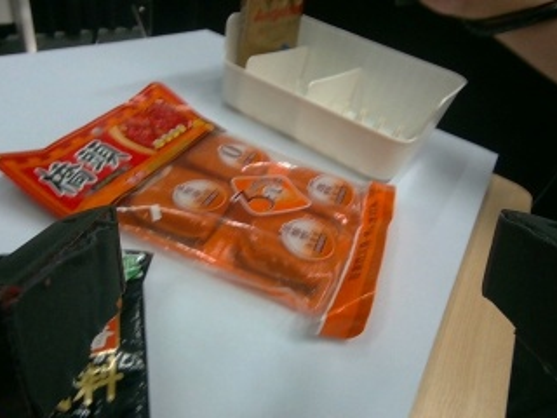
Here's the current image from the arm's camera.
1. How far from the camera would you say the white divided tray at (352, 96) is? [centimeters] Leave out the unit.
46.8
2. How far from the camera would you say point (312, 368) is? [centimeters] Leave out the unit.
20.0
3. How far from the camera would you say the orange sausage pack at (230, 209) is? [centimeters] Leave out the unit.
24.8
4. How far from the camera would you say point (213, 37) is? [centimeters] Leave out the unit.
62.4
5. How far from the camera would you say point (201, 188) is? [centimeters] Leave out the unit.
25.8
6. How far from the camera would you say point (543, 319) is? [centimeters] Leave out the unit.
7.4
